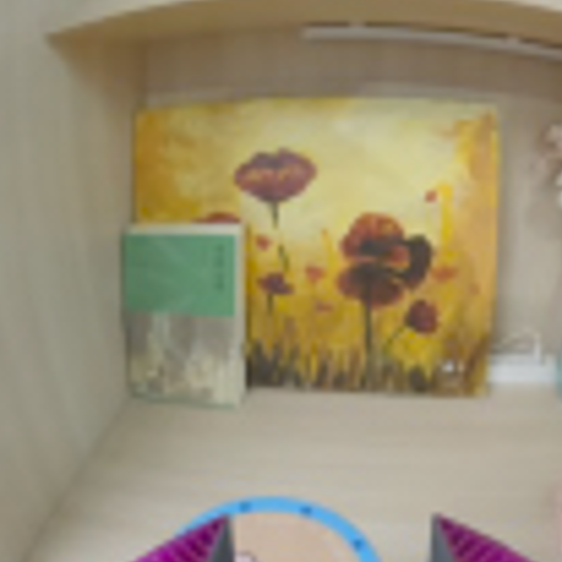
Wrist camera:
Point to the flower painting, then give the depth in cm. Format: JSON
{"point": [313, 248], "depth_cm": 62.1}
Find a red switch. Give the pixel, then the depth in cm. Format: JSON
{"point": null, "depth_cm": null}
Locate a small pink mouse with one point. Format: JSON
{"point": null}
